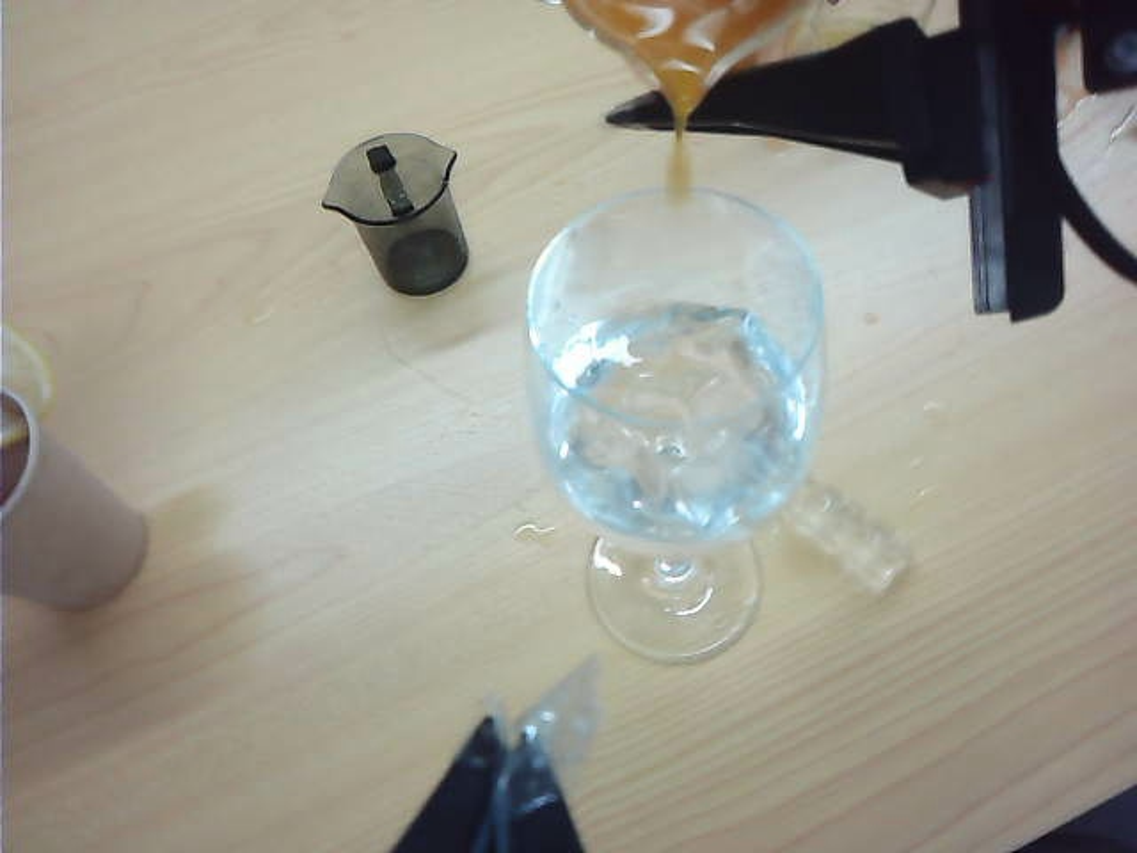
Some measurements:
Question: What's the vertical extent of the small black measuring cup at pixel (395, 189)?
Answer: 0.06m

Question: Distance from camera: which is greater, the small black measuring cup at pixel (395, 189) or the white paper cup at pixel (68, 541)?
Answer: the small black measuring cup

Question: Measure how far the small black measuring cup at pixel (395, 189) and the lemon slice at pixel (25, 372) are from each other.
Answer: 0.18m

